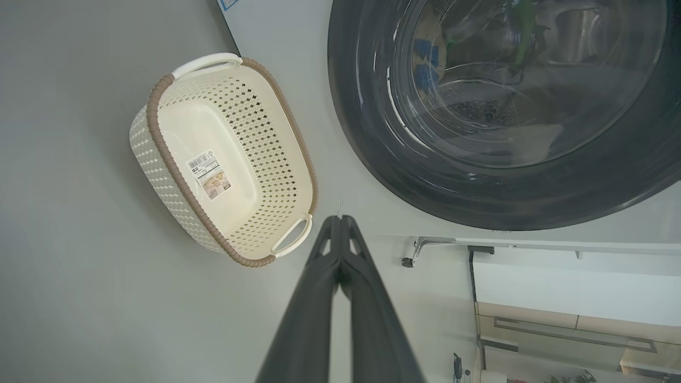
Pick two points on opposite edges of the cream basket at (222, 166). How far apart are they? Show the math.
True size ≈ 23.9 cm
Edges: (162, 199), (296, 126)
Apparent size = sqrt((296 - 162)^2 + (199 - 126)^2) = 153 px
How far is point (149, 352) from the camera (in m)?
0.37
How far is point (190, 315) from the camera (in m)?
0.43
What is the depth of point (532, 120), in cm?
37.0
